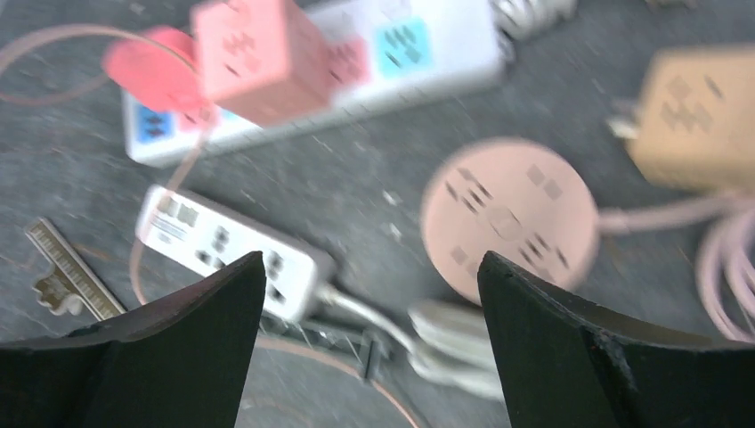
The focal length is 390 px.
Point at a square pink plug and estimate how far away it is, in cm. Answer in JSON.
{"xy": [260, 42], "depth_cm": 21.7}
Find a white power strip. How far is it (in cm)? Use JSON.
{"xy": [203, 235], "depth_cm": 29.0}
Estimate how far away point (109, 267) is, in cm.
35.4
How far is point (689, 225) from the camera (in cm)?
22.8
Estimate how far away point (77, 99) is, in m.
0.380
